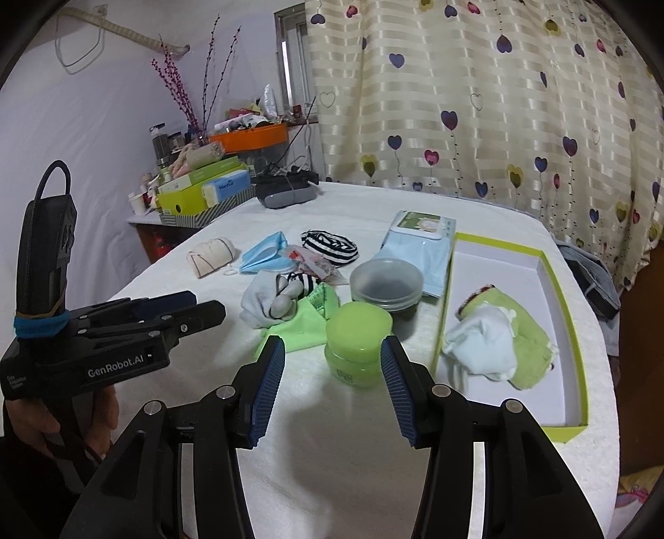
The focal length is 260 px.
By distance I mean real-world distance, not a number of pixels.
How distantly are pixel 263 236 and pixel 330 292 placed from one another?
25.2cm

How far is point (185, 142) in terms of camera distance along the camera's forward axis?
3.411 feet

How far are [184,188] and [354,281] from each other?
598 mm

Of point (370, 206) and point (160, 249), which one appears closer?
point (370, 206)

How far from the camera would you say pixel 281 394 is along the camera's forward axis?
8.14 inches

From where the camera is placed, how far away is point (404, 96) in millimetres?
587

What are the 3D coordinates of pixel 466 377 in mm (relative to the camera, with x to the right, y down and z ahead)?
(122, 89, 193)

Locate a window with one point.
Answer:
(293, 62)

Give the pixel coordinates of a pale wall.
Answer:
[104, 104]

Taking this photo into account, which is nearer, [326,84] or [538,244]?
[538,244]

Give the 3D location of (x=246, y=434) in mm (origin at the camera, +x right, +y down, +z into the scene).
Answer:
(-25, 46, 62)

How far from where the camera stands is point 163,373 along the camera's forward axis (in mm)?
224

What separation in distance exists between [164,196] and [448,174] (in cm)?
87.5

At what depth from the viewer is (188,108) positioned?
0.81m

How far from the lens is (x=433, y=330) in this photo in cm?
24.5

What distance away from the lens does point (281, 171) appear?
58.6 centimetres

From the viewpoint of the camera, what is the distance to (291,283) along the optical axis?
247 millimetres

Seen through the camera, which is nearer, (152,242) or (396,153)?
(396,153)

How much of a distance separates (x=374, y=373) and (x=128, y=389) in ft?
0.89
